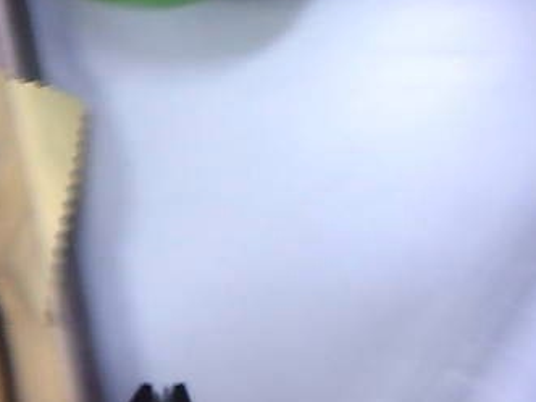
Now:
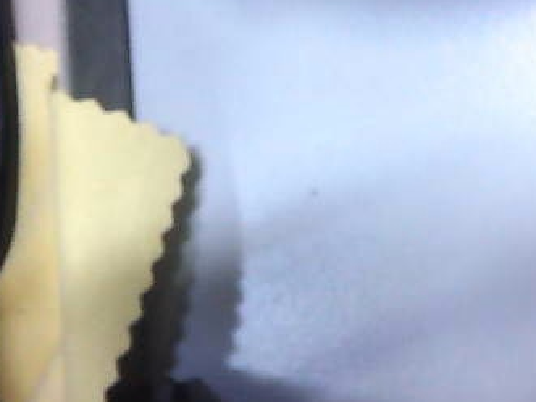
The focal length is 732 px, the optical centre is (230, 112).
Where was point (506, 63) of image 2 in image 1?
[221, 85]
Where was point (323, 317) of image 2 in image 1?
[146, 213]
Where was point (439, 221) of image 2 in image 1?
[197, 159]
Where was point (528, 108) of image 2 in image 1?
[231, 104]
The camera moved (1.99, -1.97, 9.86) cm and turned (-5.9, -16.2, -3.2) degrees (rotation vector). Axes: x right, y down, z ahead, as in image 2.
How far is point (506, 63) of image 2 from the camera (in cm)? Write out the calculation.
Same point in image 1: (221, 85)
Lens distortion: small
Corrected for the turn = (221, 85) rotated by (5.9, 16.2, 3.2) degrees = (438, 12)
Shift in x = 438 - 506 = -68 px
Pixels from centre = 438 - 230 = 208 px
Depth = (focal length * move right - pixels from centre * move ahead) / shift = (732 * 1.99 - 208 * 9.86) / (-68) = (1456.68 - 2050.88) / (-68) = -594.2 / (-68) = 8.7 cm
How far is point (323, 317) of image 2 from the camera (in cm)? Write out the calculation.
Same point in image 1: (146, 213)
Lens distortion: small
Corrected for the turn = (146, 213) rotated by (5.9, 16.2, 3.2) degrees = (351, 138)
Shift in y = 138 - 317 = -179 px
Pixels from centre = 138 - 112 = 26 px
Depth = (focal length * move down - pixels from centre * move ahead) / shift = (732 * (-1.97) - 26 * 9.86) / (-179) = (-1442.04 - 256.36) / (-179) = -1698.4 / (-179) = 9.5 cm
